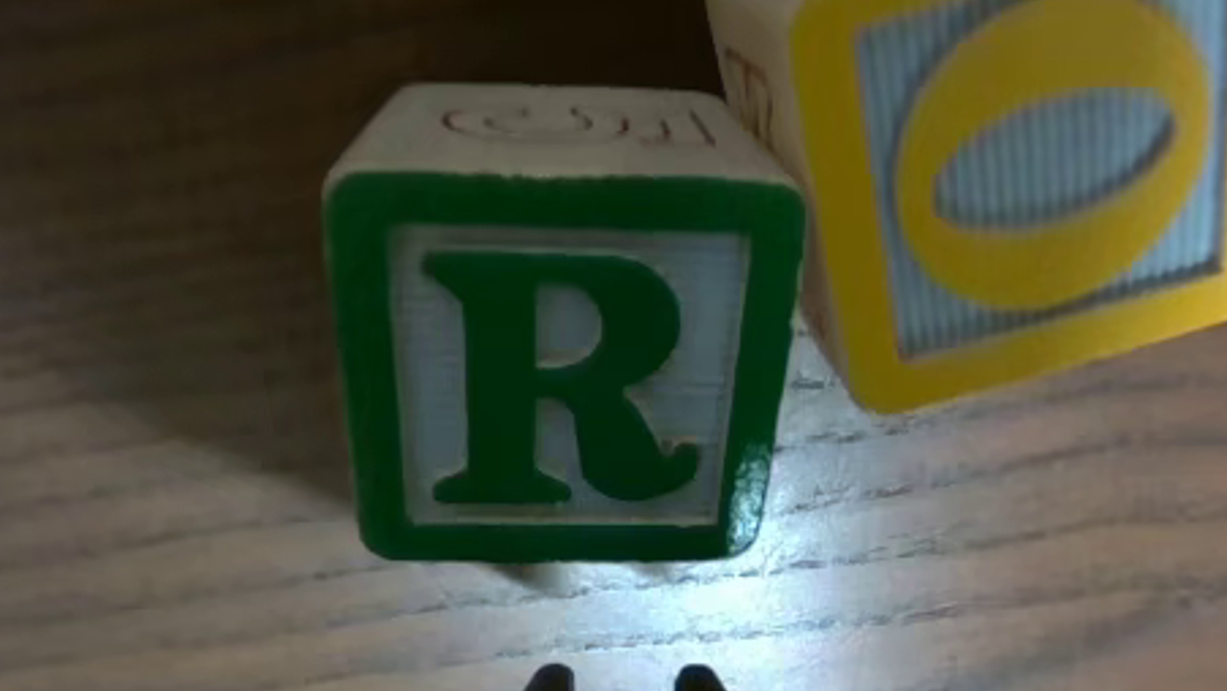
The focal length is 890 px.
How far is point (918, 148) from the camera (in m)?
0.05
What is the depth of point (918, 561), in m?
0.11
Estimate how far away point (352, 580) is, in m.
0.10
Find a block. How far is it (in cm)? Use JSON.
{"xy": [564, 224], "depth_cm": 5.3}
